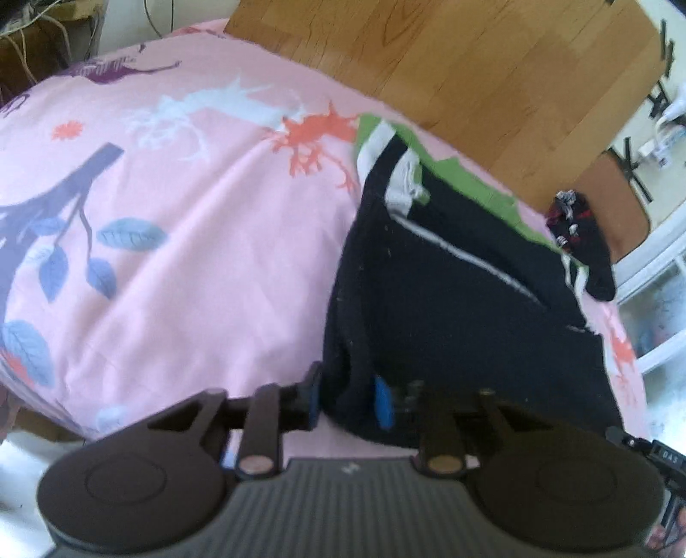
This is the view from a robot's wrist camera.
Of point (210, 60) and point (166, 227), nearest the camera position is point (166, 227).
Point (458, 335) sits 21 centimeters from the camera.
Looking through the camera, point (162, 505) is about 4 centimeters away.
